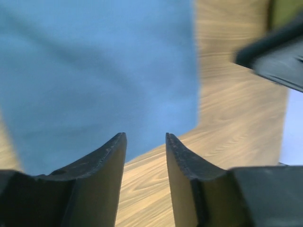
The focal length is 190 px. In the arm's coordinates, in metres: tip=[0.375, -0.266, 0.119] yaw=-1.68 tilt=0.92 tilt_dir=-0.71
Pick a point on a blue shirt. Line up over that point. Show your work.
Blue shirt: pixel (94, 71)
Spot straight below the gripper: (100, 118)
Offset right in the image ≈ -0.004 m
Offset up in the image ≈ 0.057 m
Image right, in the arm's axes = (cos(yaw), sin(yaw)) = (cos(-1.68), sin(-1.68)) = (-0.109, -0.994)
Image up, in the arm's axes = (-sin(yaw), cos(yaw)) = (0.994, -0.109)
Move = offset right × image right + offset up × image up = -0.004 × (-0.109, -0.994) + 0.057 × (0.994, -0.109) = (0.057, -0.002) m
New position = tip + move = (0.375, -0.266) + (0.057, -0.002) = (0.432, -0.268) m
Length of the move = √(0.057² + (-0.002)²) = 0.057 m
Lined up already (within 0.02 m)? 0.057 ≥ 0.02, so no
